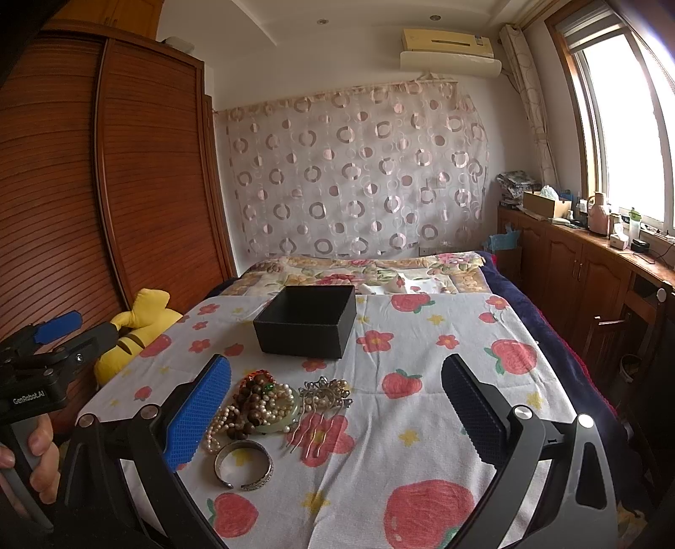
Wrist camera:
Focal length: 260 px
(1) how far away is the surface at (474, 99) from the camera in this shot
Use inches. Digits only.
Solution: 60.9
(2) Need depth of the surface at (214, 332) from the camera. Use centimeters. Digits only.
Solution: 44.5
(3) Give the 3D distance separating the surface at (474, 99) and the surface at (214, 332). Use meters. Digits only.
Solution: 2.427
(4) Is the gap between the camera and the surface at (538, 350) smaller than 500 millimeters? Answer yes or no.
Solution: Yes.
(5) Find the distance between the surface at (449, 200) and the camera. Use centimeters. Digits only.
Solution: 193.3
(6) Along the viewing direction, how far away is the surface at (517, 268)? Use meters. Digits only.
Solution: 1.582
